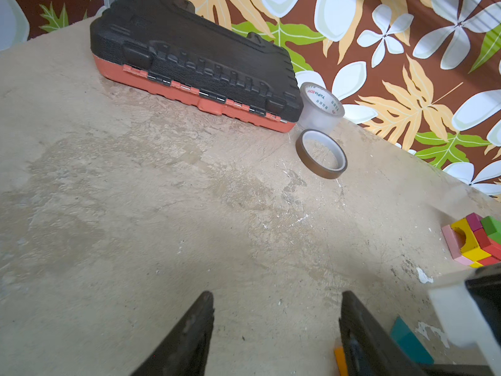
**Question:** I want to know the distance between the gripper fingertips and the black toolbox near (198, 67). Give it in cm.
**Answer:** 26.5 centimetres.

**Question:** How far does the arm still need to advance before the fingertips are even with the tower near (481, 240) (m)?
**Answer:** 0.194 metres.

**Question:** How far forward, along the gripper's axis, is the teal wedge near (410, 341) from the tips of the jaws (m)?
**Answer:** 0.060 metres.

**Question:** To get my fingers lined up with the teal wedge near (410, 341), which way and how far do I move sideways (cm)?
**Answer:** Right 13.2 centimetres.

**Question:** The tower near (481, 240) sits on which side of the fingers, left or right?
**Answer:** Right.

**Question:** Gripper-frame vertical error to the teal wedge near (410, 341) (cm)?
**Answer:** Down 13.7 centimetres.

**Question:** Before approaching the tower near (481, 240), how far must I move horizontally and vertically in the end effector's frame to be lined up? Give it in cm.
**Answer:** Right 32.1 centimetres, down 13.6 centimetres.

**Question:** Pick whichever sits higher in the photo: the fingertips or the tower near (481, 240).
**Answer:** The tower near (481, 240).

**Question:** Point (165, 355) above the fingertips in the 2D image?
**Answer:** No.

